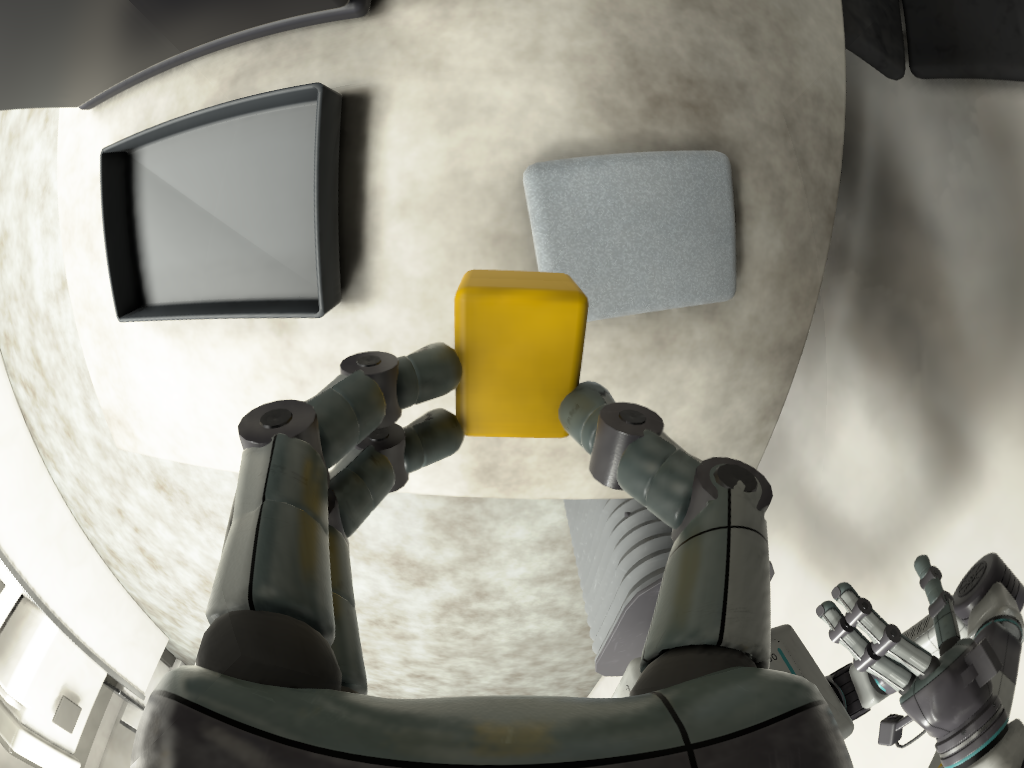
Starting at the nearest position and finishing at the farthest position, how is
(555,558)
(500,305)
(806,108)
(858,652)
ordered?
(500,305), (858,652), (806,108), (555,558)

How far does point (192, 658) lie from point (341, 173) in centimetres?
583.2

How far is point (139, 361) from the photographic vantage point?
0.399m

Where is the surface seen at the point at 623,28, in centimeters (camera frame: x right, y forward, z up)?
(10.7, 26.8, 34.2)

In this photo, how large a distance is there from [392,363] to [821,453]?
1358 mm

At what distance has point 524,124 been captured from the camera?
316 mm

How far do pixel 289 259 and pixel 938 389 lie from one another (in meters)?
1.266

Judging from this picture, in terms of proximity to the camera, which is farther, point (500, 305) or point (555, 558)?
point (555, 558)

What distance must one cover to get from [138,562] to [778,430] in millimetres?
4304

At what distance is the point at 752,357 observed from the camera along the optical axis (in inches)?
17.07

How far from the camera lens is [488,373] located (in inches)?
4.68

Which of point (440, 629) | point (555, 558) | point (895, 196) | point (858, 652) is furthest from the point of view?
point (440, 629)

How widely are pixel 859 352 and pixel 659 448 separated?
122.5 centimetres

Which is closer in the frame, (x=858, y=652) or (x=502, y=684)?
(x=858, y=652)

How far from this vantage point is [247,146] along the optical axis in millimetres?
296

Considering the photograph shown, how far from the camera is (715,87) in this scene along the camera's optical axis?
29.2cm

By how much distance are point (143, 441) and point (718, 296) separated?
0.850 meters

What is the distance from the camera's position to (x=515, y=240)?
36.8 cm

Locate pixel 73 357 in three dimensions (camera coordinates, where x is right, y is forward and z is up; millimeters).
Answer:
(-2393, 1232, 145)

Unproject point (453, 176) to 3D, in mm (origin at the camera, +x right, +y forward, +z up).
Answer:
(-55, 337, 194)

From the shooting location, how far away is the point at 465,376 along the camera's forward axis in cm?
11.9

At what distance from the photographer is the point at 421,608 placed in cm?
205.3

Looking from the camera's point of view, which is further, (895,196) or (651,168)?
(895,196)
